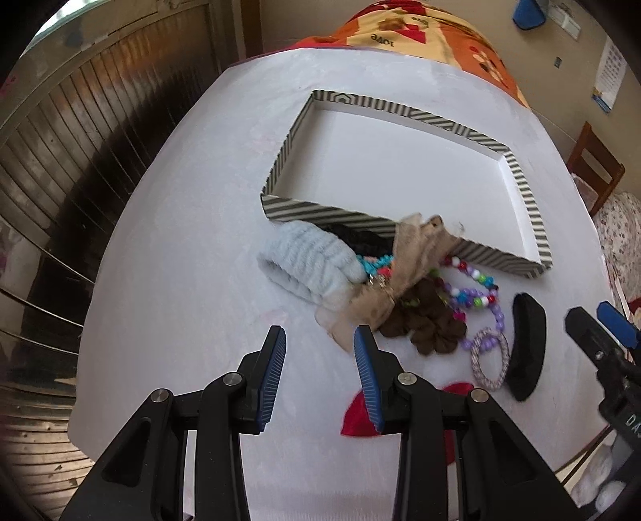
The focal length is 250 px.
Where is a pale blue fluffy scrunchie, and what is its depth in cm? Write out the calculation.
Position in the image: (305, 259)
Edges: (273, 239), (352, 288)
Span in pixels = √((352 − 273)² + (288 − 239)²) = 93 px
Actual span ≈ 6.9 cm
Distance = focal length × actual span ÷ span in pixels = 250 × 6.9 ÷ 93 = 18.5 cm
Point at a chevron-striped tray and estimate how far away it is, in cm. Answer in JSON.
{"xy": [524, 261], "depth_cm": 19.4}
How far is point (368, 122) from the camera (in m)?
0.314
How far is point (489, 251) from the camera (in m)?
0.197
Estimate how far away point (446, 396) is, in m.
0.071
